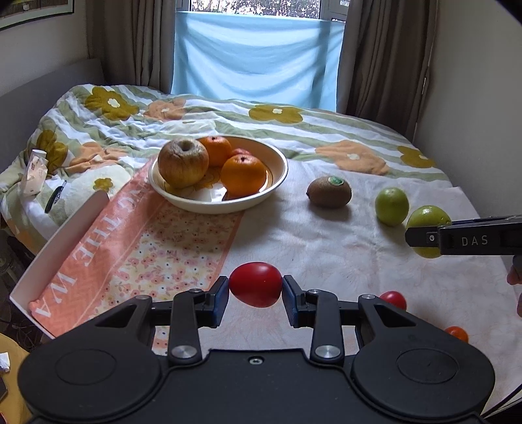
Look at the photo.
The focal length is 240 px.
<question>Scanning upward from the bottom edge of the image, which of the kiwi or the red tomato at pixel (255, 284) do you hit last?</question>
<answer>the kiwi</answer>
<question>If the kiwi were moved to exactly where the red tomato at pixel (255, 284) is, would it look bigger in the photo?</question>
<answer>yes</answer>
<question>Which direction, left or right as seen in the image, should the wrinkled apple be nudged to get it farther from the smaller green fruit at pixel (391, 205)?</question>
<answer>left</answer>
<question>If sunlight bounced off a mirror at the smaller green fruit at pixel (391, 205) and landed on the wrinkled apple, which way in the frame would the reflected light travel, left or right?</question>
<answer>left</answer>
